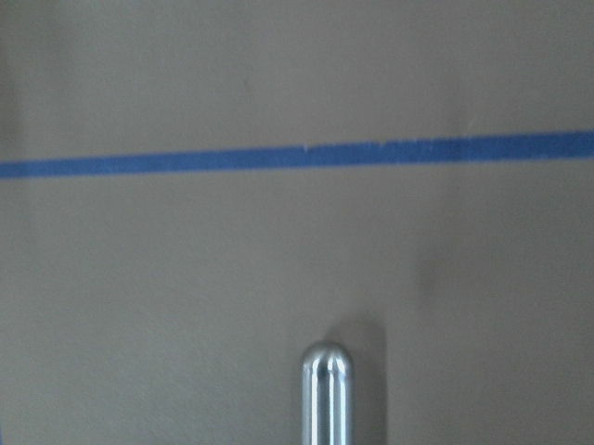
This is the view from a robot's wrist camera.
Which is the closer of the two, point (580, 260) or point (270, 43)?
point (580, 260)
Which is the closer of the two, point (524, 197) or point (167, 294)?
point (524, 197)
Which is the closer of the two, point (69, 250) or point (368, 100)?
point (368, 100)
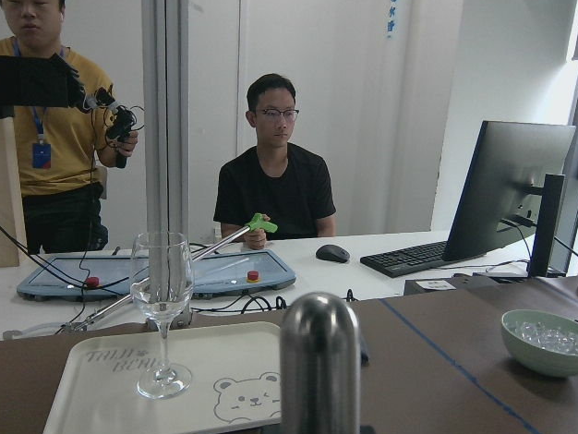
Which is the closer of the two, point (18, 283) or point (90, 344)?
point (90, 344)
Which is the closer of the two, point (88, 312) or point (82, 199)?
point (88, 312)
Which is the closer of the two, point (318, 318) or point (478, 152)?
point (318, 318)
